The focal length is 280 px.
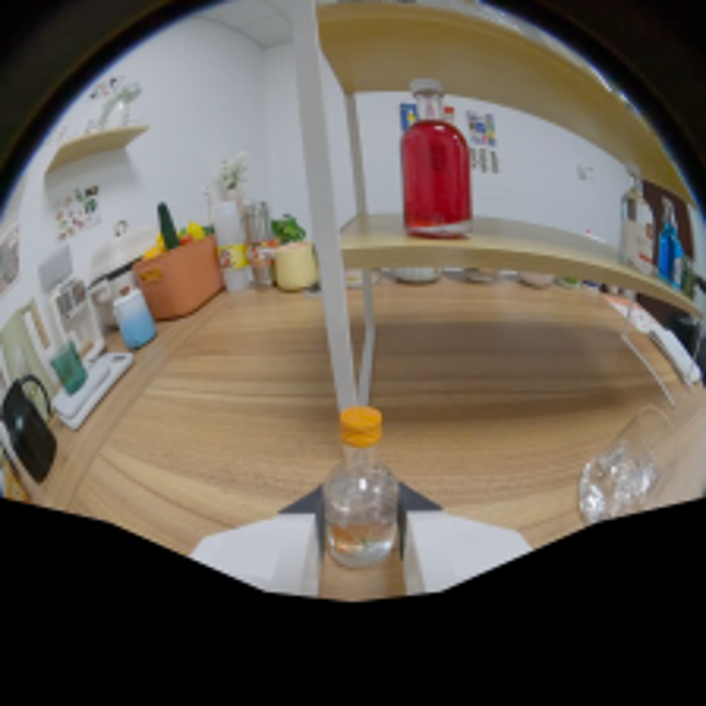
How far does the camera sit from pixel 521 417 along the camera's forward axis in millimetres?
221

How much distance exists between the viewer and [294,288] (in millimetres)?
548

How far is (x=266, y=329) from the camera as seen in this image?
41.7cm

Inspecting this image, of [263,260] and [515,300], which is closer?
[515,300]

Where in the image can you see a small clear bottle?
(360,502)

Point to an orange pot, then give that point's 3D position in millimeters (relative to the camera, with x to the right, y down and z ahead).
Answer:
[178,275], at (-355, -161, 460)

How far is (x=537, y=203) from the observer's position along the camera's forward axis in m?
1.453

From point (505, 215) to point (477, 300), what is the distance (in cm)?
169.0

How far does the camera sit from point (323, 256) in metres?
0.121

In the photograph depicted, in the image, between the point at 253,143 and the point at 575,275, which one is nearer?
the point at 575,275

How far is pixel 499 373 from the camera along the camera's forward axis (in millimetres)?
279

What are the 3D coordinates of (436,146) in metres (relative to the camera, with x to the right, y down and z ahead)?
(0.040, -0.101, 0.100)

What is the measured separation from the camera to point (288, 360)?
33.6 cm

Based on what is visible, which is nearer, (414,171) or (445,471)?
(414,171)

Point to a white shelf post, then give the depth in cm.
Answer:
(335, 237), 11.6 cm

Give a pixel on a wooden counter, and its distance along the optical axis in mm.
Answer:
(474,395), 255 mm

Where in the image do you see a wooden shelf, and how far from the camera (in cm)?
(505, 244), 12.0 cm

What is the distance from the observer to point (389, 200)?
1657 millimetres

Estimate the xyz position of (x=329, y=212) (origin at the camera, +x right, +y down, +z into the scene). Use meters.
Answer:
(-0.010, -0.063, 0.110)

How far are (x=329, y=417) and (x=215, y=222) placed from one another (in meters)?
0.526

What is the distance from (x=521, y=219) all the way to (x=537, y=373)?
1935 millimetres

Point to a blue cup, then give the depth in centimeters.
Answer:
(133, 316), 39.1 centimeters

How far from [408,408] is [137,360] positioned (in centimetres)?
45.7
